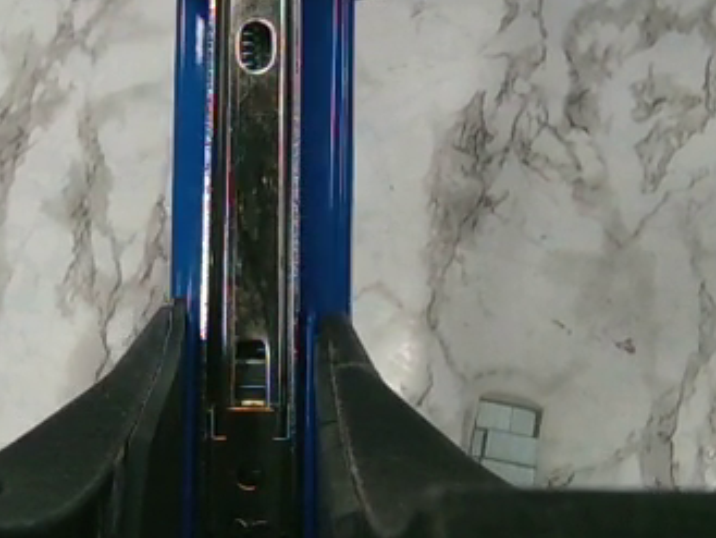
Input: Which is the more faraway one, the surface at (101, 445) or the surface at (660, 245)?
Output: surface at (660, 245)
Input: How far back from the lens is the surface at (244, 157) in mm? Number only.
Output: 136
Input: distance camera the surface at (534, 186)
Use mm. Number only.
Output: 436
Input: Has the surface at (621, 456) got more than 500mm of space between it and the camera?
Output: No.
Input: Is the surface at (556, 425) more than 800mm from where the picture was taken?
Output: No.
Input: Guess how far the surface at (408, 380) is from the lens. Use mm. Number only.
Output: 404
